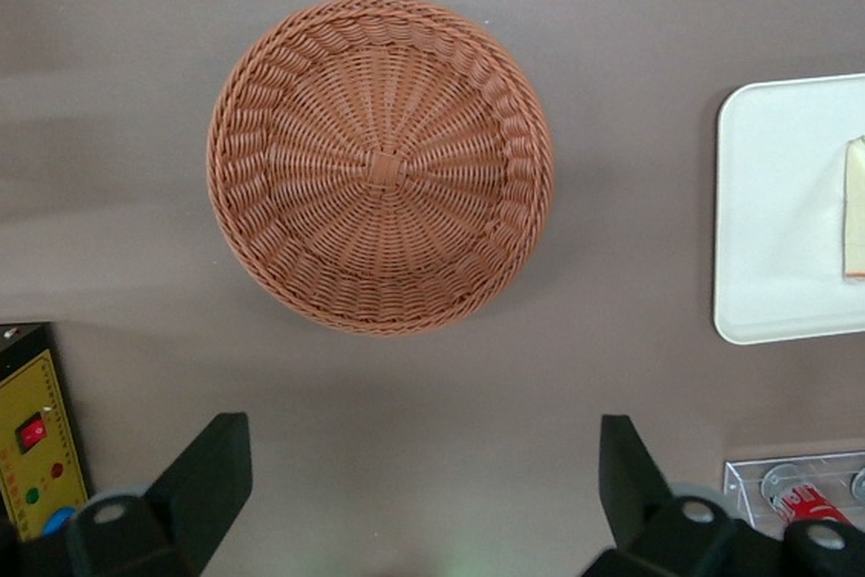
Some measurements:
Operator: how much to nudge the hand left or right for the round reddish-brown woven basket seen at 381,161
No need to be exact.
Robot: left 7 centimeters
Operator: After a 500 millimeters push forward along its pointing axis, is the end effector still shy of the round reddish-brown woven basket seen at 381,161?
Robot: no
